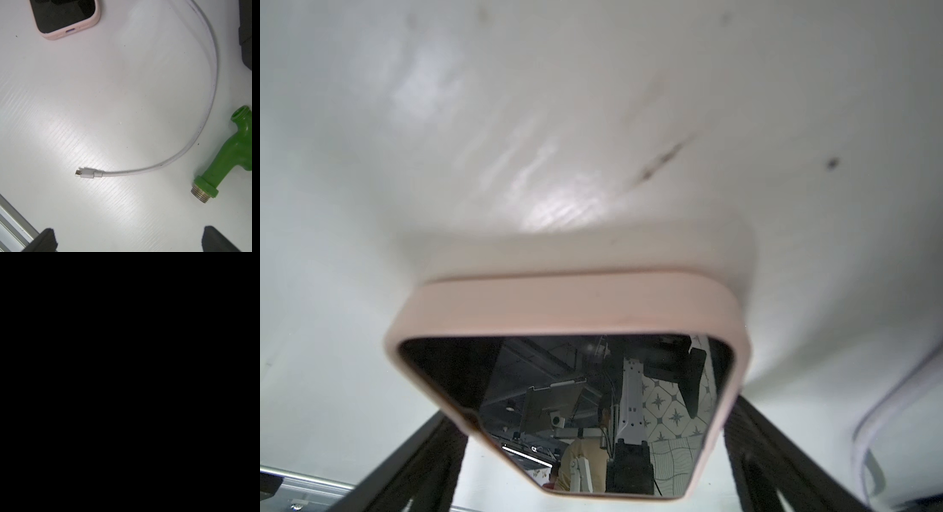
By how much should the gripper move forward to bring its tips level with the green fitting located at [234, 151] in mm?
94mm
Tell me how much farther the gripper must advance to line up with the small silvery plug located at [77, 173]. (Unit: mm)
112mm
Lateral offset direction of the small silvery plug located at [77, 173] relative to the TCP: left or right?
left
Please say if the green fitting located at [234, 151] is on the left or right of the tool.
right
